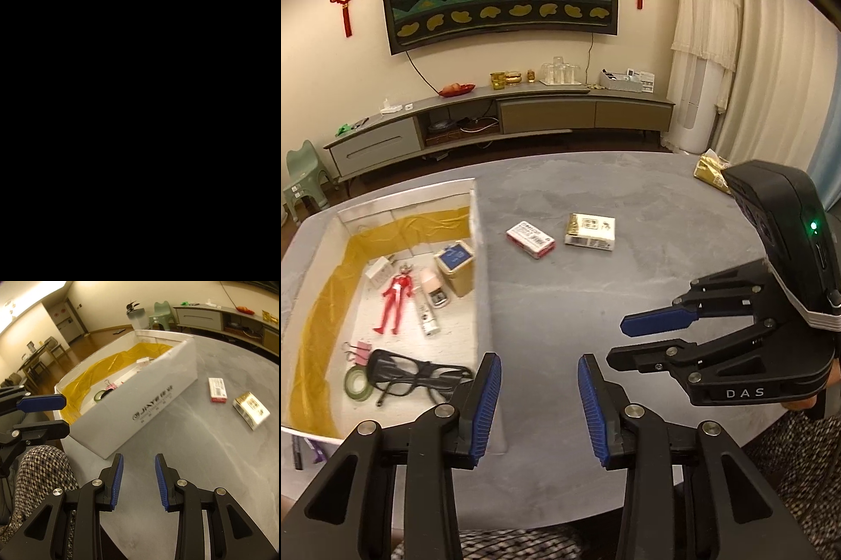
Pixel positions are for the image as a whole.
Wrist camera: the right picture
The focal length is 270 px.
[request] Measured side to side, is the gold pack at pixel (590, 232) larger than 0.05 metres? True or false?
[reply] True
